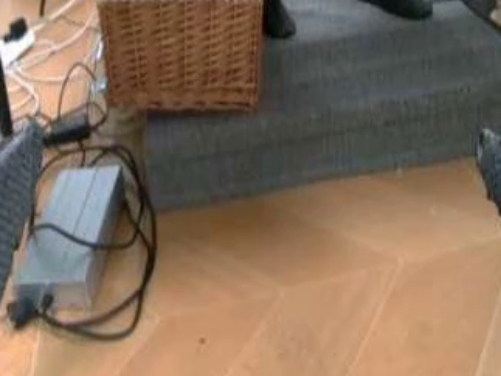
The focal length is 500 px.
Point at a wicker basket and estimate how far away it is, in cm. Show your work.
Location: (183, 44)
Opposite edges: (104, 48), (261, 48)
Apparent size = 261 - 104 = 157 px
Real size ≈ 29.0 cm
Depth = focal length * real size / apparent size = 500 * 29.0 / 157 = 92.4 cm
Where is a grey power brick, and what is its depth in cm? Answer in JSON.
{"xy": [62, 269], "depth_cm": 84.1}
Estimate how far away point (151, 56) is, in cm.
92.8
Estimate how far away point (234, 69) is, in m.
0.95
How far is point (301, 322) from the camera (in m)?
0.76
